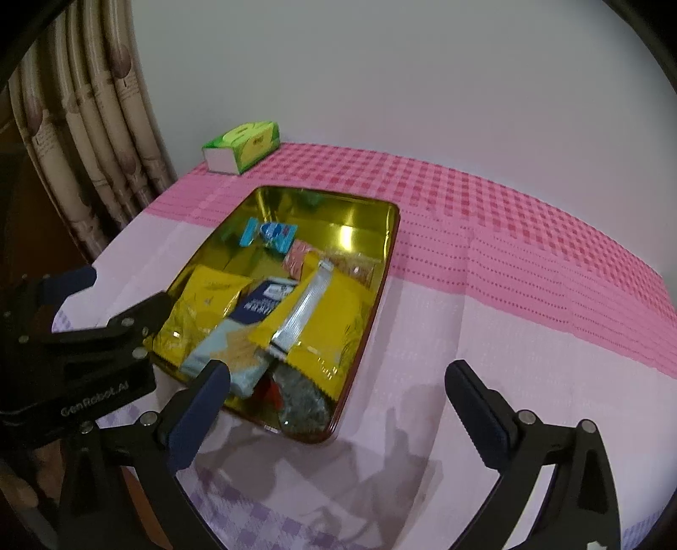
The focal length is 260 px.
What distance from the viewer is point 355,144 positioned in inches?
18.21

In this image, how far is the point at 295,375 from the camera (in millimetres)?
159

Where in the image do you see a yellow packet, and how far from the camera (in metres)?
(322, 322), 0.168 metres

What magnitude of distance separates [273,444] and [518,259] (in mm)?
335

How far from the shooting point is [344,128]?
445 millimetres

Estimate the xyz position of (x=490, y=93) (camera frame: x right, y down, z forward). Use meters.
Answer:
(0.250, -0.316, 0.283)

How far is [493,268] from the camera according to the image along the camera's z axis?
26.5cm

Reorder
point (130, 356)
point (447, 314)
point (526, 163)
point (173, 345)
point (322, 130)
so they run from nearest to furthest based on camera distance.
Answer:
point (130, 356), point (173, 345), point (447, 314), point (526, 163), point (322, 130)

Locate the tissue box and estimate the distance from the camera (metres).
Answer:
[243, 146], 0.398 metres

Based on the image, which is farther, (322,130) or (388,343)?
(322,130)

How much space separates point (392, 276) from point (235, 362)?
0.17 meters

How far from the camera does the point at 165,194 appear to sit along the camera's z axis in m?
0.41

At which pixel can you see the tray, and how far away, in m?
[351,220], 0.298 m

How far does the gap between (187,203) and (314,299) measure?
353mm

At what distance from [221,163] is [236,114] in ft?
0.65

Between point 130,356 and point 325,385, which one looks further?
point 325,385

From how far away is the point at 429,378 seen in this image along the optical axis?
19.5cm

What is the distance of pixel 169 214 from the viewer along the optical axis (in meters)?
0.37

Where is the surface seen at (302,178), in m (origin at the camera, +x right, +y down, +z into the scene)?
(-0.057, -0.174, 0.394)

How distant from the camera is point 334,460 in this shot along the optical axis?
0.16m
